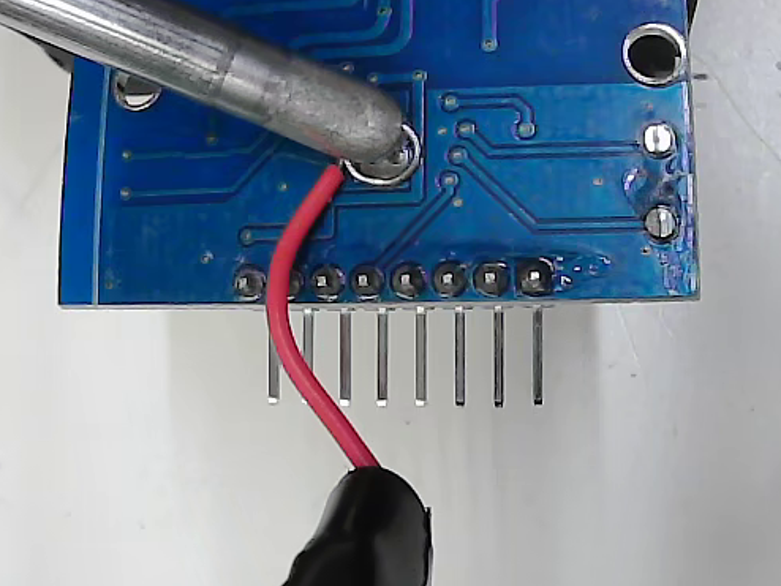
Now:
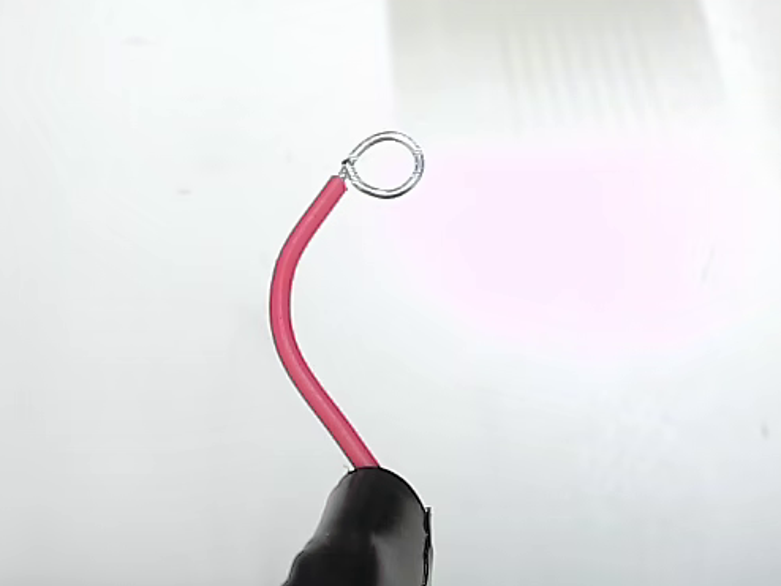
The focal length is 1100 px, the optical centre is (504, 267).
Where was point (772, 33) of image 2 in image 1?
[699, 368]
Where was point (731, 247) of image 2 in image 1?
out of view
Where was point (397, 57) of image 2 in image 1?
[179, 388]
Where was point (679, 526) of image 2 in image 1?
out of view
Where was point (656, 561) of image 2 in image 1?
out of view
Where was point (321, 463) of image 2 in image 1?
out of view
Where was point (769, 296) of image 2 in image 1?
out of view
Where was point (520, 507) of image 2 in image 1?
out of view
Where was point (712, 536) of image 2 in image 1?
out of view
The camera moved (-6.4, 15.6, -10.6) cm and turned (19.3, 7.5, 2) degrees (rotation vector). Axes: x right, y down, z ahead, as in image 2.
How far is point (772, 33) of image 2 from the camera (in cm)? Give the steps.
In image 1: (699, 368)
Lens distortion: too large to triangulate
Depth ≈ 30.1 cm
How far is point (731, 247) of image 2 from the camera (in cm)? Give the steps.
In image 1: out of view, so can't triangulate
Depth ≈ 27.1 cm
